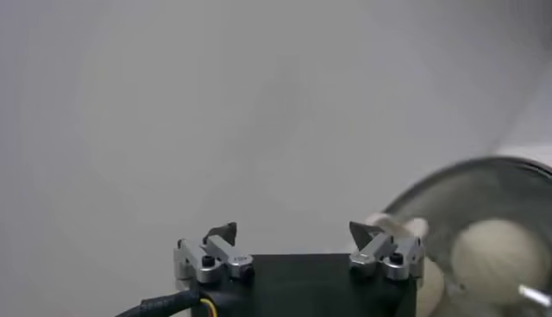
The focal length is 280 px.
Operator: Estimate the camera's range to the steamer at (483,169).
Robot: It's about 11.5 inches away.
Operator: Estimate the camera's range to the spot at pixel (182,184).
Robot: It's about 22.7 inches away.
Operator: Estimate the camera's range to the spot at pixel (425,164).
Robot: It's about 23.8 inches away.
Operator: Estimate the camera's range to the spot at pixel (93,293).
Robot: It's about 21.9 inches away.
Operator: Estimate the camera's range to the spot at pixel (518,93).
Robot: It's about 24.8 inches away.
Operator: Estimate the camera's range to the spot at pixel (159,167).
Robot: It's about 22.6 inches away.
